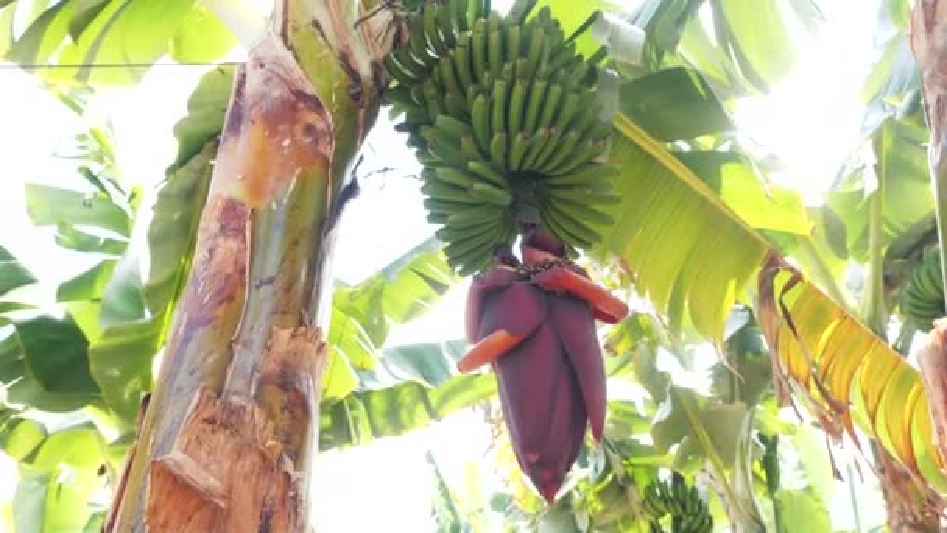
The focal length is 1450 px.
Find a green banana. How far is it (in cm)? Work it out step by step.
Location: (494, 44)
Edges: (492, 13), (496, 75)
Apparent size = sqrt((496 - 492)**2 + (75 - 13)**2) = 62 px
True size ~ 8.2 cm
Depth = focal length * true size / apparent size = 1450 * 8.2 / 62 = 191.8 cm
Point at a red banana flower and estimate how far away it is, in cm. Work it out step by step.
Location: (542, 354)
Edges: (530, 236), (552, 501)
Apparent size = sqrt((552 - 530)**2 + (501 - 236)**2) = 266 px
True size ~ 30.6 cm
Depth = focal length * true size / apparent size = 1450 * 30.6 / 266 = 166.8 cm
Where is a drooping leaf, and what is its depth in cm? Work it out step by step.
Location: (784, 306)
Edges: (612, 159), (946, 477)
Apparent size = sqrt((946 - 612)**2 + (477 - 159)**2) = 461 px
True size ~ 74.2 cm
Depth = focal length * true size / apparent size = 1450 * 74.2 / 461 = 233.4 cm
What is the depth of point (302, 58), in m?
1.789
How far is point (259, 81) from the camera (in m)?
1.743
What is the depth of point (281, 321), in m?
1.610
